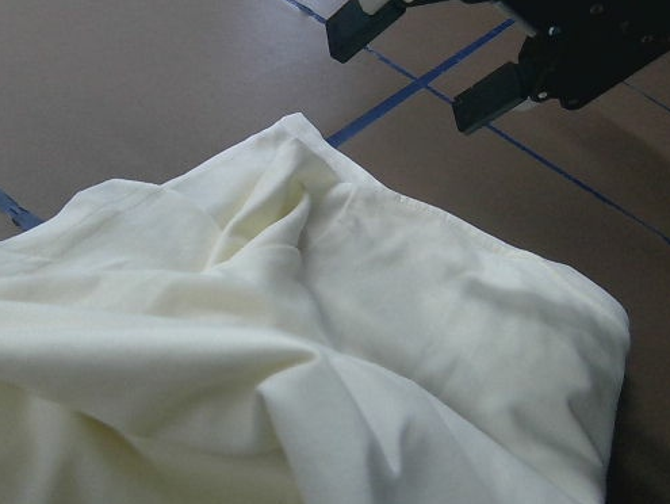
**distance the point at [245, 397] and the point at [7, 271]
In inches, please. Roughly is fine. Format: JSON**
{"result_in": 5}

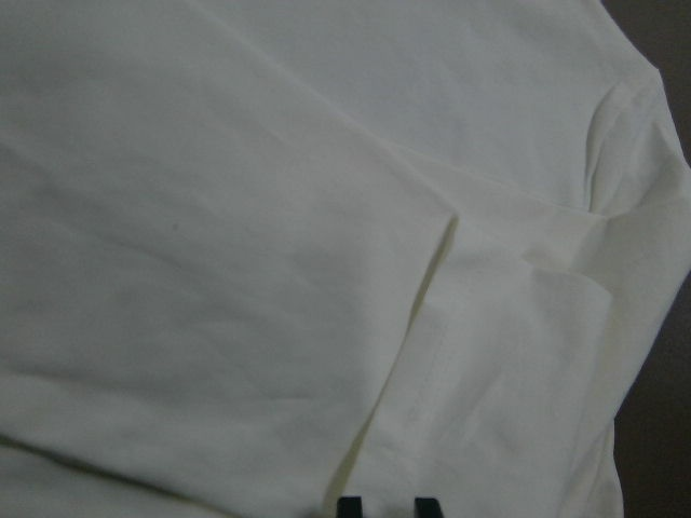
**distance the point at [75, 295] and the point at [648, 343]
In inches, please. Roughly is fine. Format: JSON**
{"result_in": 8}

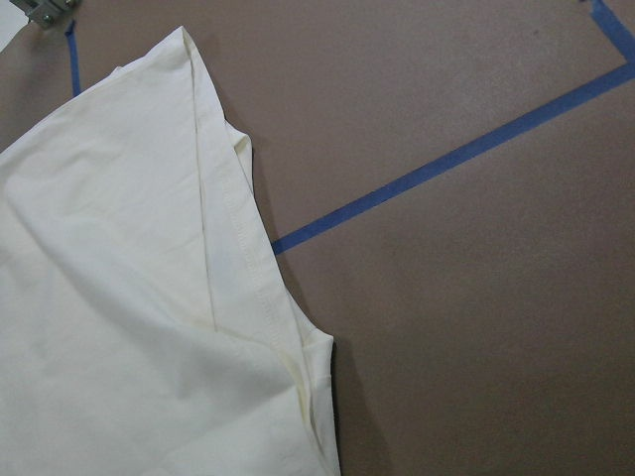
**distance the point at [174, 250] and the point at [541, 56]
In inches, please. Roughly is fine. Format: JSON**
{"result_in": 11}

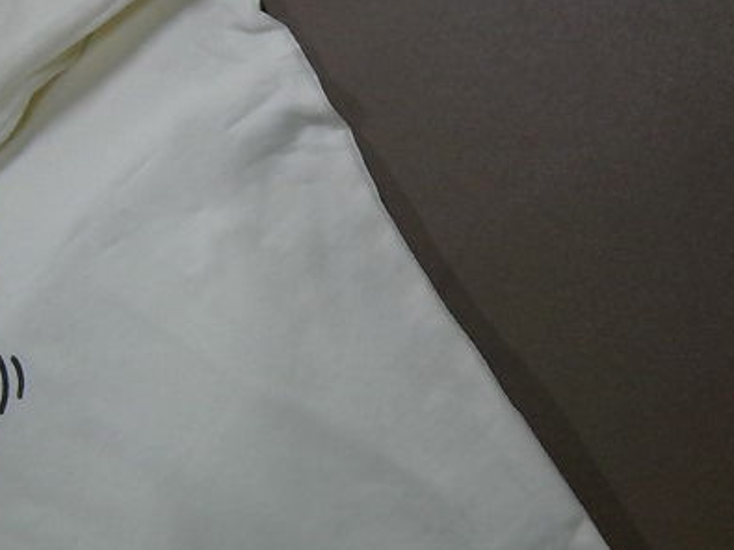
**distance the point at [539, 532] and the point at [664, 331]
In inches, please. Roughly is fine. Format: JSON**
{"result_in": 3}

